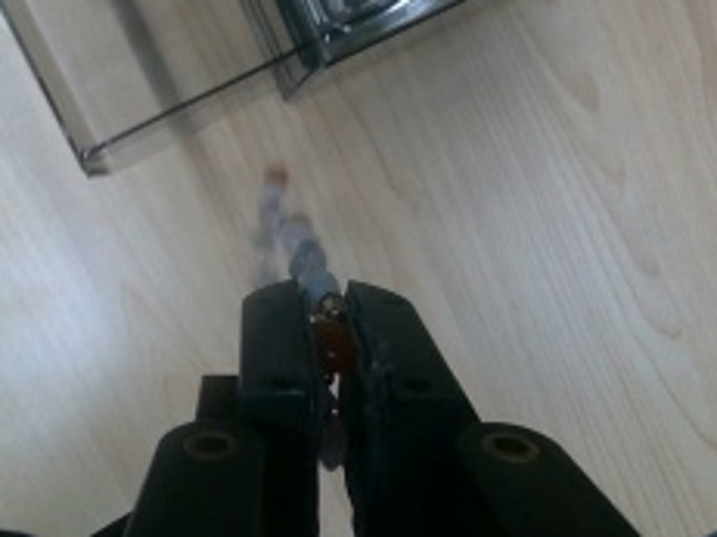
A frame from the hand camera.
- How far is pixel (x=662, y=519) from me, looking through this camera?
A. 11 cm
B. 67 cm
C. 37 cm
D. 20 cm
- C
- Guess how far pixel (x=107, y=346) is from the lens.
A. 15 cm
B. 29 cm
C. 8 cm
D. 4 cm
- B
- camera to pixel (x=429, y=51) distance pls
A. 31 cm
B. 64 cm
- A
- Taking depth into account, what's the distance between pixel (x=346, y=523) and pixel (x=290, y=125)?
A. 63 cm
B. 19 cm
C. 29 cm
D. 43 cm
- B
- depth of pixel (x=290, y=125)
A. 45 cm
B. 30 cm
- B
- Depth to pixel (x=355, y=20), please.
A. 20 cm
B. 54 cm
C. 90 cm
D. 33 cm
- A
- what is distance of pixel (x=346, y=523) to the camera
A. 20 cm
B. 33 cm
C. 55 cm
- B
- Depth reading at pixel (x=417, y=100)?
A. 48 cm
B. 114 cm
C. 31 cm
D. 74 cm
- C
